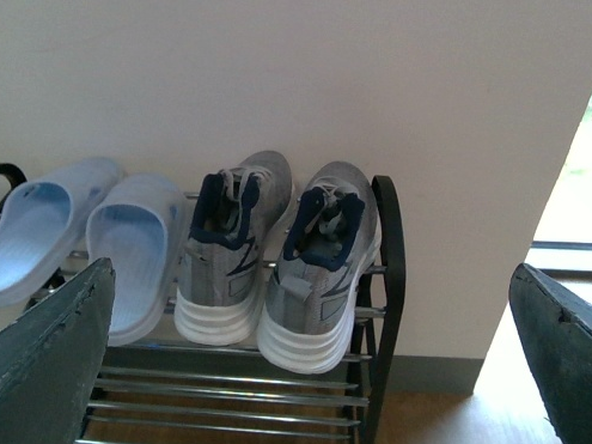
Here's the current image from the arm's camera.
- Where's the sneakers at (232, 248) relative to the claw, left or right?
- left
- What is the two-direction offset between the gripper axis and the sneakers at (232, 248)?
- left by 4.5cm / down by 20.1cm
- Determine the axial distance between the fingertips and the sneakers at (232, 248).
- approximately 25.2cm
